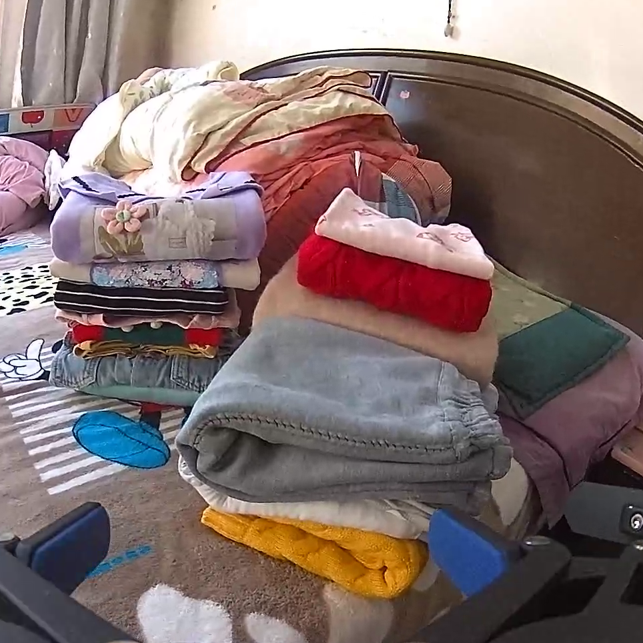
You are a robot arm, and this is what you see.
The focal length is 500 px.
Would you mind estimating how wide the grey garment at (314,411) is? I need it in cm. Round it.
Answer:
22 centimetres
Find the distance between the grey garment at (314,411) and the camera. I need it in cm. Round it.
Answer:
34 centimetres
